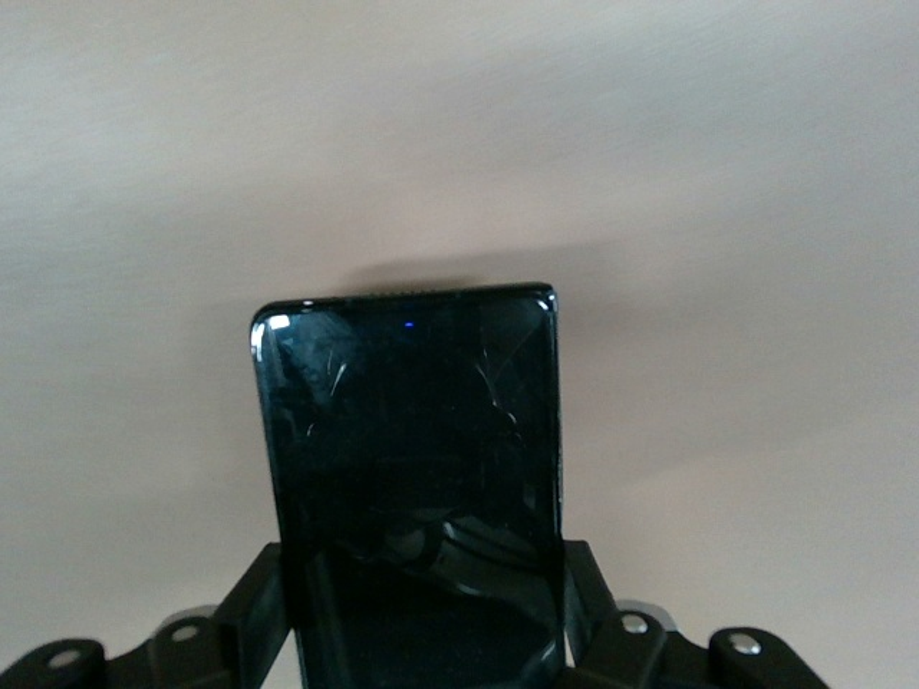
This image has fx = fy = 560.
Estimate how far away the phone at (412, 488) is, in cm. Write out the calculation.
Real size ≈ 6.9 cm
Opposite edges: (274, 492), (558, 485)
Size in the image = √((558 − 274)² + (492 − 485)²) = 284 px
Distance = focal length × real size / size in the image = 560 × 6.9 / 284 = 13.6 cm
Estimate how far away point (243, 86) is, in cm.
13.9
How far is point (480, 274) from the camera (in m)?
0.165
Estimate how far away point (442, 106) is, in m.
0.147
